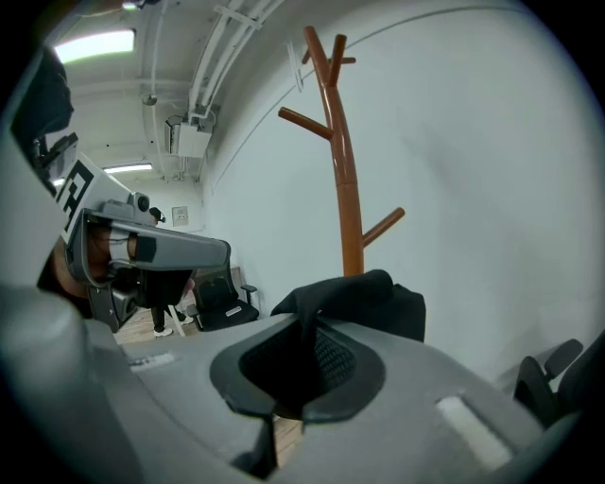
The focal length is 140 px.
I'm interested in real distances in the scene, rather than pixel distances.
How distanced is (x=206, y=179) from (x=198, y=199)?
1.285 m

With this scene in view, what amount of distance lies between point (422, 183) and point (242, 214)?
1.468 metres

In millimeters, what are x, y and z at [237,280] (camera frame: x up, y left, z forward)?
(-494, 837, 1695)

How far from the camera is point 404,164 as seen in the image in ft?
1.293

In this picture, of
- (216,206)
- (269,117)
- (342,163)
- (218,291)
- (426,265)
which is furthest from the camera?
(216,206)

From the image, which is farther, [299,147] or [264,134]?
[264,134]

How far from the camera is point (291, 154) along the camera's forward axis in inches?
30.48

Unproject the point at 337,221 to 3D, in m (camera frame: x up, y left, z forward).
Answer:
(0.090, -0.156, 0.630)

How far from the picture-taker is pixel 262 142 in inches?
38.72

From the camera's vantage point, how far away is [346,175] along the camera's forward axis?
187 mm

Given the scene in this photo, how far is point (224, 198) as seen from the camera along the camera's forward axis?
1.853 metres

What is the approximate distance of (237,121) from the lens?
129.7cm

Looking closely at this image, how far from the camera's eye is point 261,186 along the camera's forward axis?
1.069m

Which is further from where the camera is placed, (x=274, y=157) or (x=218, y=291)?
(x=218, y=291)

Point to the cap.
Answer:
[369, 298]

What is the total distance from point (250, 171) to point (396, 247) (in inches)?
49.31

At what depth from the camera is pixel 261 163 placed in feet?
3.369

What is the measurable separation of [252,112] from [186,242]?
1.606m
